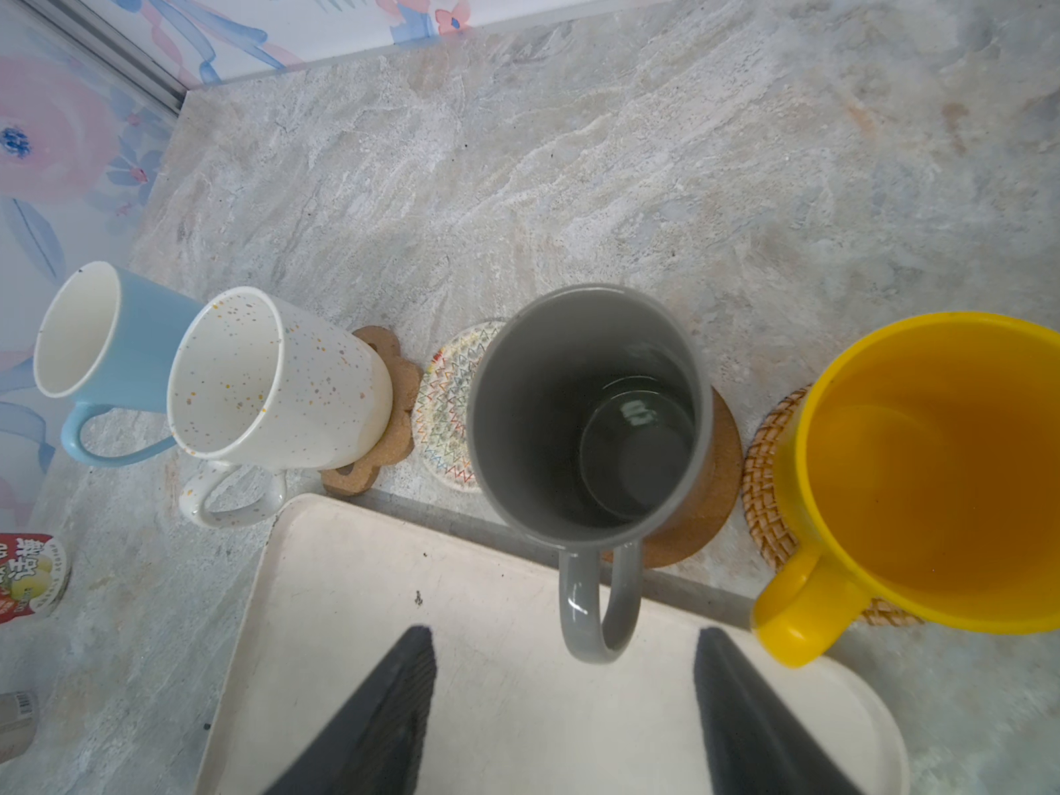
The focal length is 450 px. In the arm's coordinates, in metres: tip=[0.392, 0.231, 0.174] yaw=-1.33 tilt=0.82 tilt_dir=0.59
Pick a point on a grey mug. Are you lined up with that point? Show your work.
Grey mug: at (585, 468)
Where the gripper would land if lowered vertically: (660, 582)
Gap right in the picture ≈ -0.033 m
Gap up in the picture ≈ 0.057 m
Picture right, in the arm's axes = (cos(yaw), sin(yaw)) = (cos(-1.33), sin(-1.33)) = (0.238, -0.971)
Picture up, in the arm's axes = (-sin(yaw), cos(yaw)) = (0.971, 0.238)
Move = gap right × picture right + gap up × picture up = -0.033 × (0.238, -0.971) + 0.057 × (0.971, 0.238) = (0.047, 0.046) m
Target = tip + move = (0.392, 0.231) + (0.047, 0.046) = (0.439, 0.277) m
Length of the move = √(0.047² + 0.046²) = 0.066 m
Lined up (within 0.02 m)? 0.066 ≥ 0.02, so no
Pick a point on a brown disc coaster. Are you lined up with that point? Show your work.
Brown disc coaster: at (771, 534)
Where the gripper would land if lowered vertically: (660, 582)
Gap right in the picture ≈ 0.057 m
Gap up in the picture ≈ 0.022 m
Picture right, in the arm's axes = (cos(yaw), sin(yaw)) = (cos(-1.33), sin(-1.33)) = (0.238, -0.971)
Picture up, in the arm's axes = (-sin(yaw), cos(yaw)) = (0.971, 0.238)
Move = gap right × picture right + gap up × picture up = 0.057 × (0.238, -0.971) + 0.022 × (0.971, 0.238) = (0.035, -0.050) m
Target = tip + move = (0.392, 0.231) + (0.035, -0.050) = (0.427, 0.181) m
Length of the move = √(0.035² + (-0.050)²) = 0.061 m
Lined up (within 0.02 m)? 0.061 ≥ 0.02, so no
